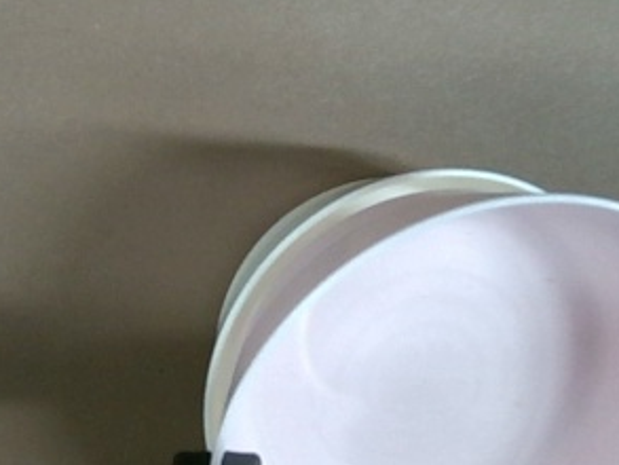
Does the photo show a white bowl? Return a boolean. true
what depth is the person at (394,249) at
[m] There isn't a person in this view.
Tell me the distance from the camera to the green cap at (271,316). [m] This image doesn't seem to have a green cap in it.
